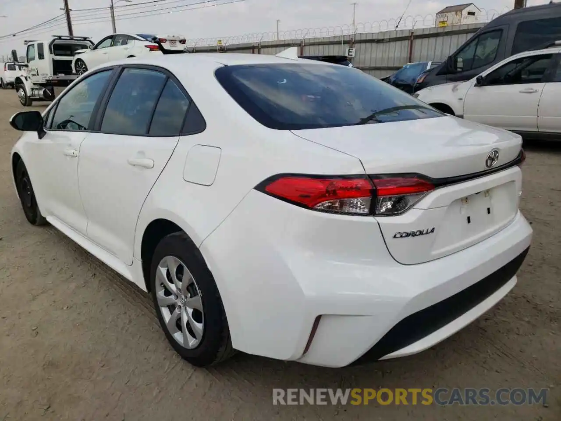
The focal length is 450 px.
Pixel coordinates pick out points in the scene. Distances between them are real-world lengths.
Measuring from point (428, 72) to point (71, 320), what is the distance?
30.6ft

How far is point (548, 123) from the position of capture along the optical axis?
704 centimetres

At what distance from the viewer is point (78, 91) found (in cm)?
347

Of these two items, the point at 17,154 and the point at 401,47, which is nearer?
the point at 17,154

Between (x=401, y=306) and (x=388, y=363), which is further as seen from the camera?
(x=388, y=363)

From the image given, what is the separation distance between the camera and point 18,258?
12.5ft

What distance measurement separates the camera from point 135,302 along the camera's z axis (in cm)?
307

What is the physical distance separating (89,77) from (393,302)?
2.83 metres

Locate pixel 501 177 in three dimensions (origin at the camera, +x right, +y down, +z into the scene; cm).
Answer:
(105, -16, 214)

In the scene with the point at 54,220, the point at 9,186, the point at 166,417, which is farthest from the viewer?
the point at 9,186

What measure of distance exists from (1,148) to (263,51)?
657 inches

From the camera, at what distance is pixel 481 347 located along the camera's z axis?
8.25ft

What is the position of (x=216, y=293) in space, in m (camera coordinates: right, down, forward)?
(-0.29, 0.38, 2.06)

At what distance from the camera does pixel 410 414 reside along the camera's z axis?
209cm

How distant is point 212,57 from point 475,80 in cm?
654

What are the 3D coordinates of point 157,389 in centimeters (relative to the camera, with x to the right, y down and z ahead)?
(-62, 90, 226)

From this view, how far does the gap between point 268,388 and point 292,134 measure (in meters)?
1.28

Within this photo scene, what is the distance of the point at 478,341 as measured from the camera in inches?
101

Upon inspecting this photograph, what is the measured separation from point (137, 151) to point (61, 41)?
16.8m

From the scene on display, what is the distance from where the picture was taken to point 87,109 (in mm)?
3225

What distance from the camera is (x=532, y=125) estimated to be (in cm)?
725

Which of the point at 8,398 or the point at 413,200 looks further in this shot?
the point at 8,398

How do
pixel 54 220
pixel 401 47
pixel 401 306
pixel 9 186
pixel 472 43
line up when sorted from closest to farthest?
pixel 401 306 → pixel 54 220 → pixel 9 186 → pixel 472 43 → pixel 401 47
